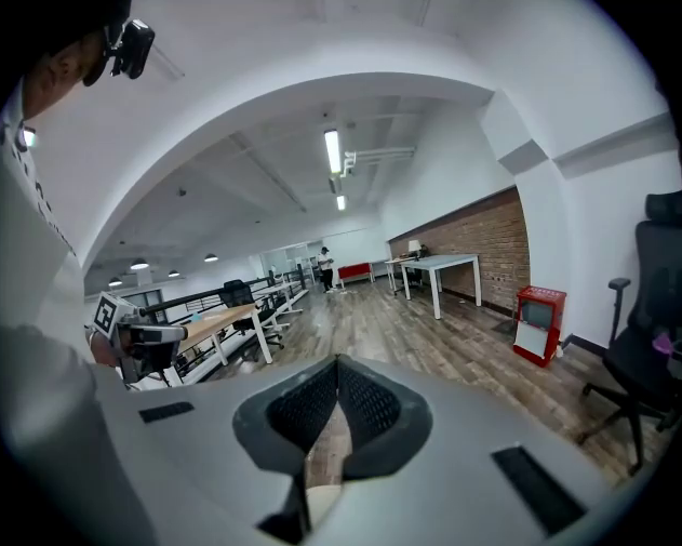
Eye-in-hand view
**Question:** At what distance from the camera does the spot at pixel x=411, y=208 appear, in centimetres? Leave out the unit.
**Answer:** 343.5

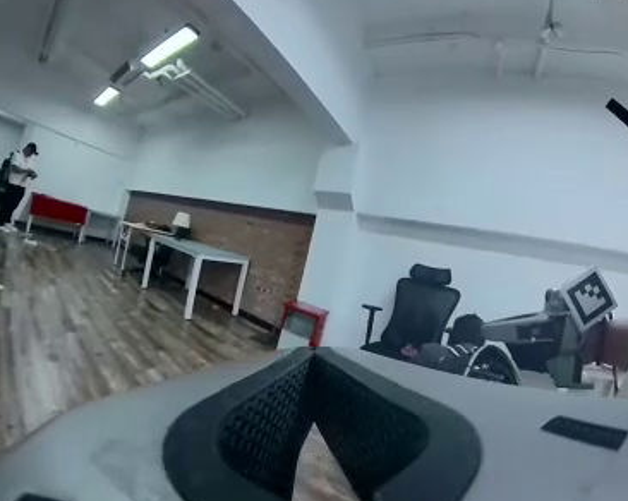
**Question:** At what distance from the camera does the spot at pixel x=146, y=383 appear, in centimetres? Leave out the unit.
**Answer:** 134.8

